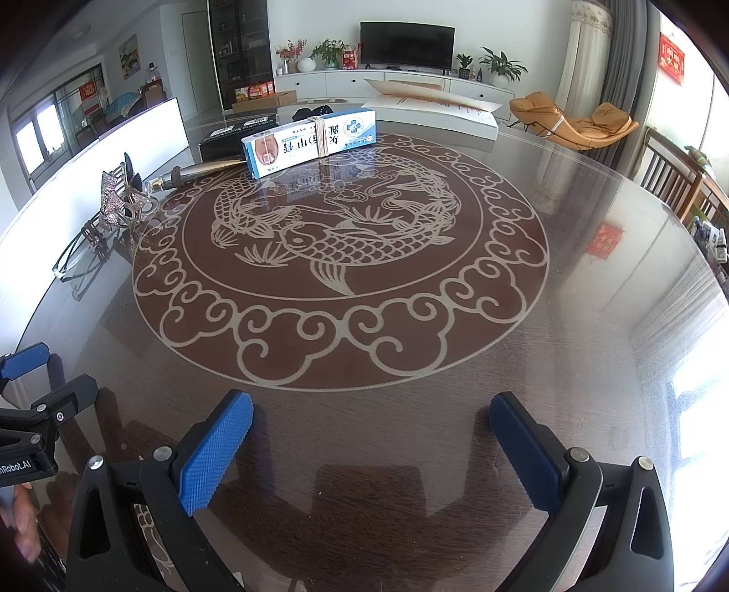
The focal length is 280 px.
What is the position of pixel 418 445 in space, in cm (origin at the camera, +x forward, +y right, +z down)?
(10.5, 2.0, 5.4)

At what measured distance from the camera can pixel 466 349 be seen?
0.428 ft

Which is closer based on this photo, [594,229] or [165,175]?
[594,229]

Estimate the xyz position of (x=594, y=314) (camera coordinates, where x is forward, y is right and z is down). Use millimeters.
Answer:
(143, 150, 1)

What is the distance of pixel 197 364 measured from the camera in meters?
0.124

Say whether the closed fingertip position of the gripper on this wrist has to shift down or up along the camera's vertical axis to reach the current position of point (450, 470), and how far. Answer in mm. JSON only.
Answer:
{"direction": "down", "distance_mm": 27}

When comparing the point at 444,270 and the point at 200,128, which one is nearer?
the point at 444,270

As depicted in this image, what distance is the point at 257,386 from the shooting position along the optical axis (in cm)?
11.9

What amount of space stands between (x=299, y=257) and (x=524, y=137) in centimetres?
46.0

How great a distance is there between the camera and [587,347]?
0.423 ft

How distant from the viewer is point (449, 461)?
100 mm

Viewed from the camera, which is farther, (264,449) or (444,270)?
(444,270)

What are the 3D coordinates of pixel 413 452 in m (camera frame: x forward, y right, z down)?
(0.103, 0.018, 0.057)

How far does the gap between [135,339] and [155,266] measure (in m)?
0.068

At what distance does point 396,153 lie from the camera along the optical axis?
0.266m

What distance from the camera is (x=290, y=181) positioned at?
228 millimetres

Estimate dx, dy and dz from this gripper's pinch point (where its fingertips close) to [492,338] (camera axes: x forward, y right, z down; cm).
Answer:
(0.5, 6.2, -2.3)

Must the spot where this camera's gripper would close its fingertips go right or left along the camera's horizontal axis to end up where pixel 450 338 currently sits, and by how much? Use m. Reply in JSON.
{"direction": "right", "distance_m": 0.039}

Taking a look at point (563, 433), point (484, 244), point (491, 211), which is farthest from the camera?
point (491, 211)

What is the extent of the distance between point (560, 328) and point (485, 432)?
0.081m

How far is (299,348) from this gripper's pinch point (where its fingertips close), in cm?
4.0

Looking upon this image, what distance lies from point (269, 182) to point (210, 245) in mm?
92

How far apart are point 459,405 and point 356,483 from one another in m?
0.055

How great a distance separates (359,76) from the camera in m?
1.978

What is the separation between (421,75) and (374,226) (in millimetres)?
2734

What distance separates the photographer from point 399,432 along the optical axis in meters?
0.108

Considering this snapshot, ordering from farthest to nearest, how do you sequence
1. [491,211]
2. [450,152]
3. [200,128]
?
[200,128]
[450,152]
[491,211]
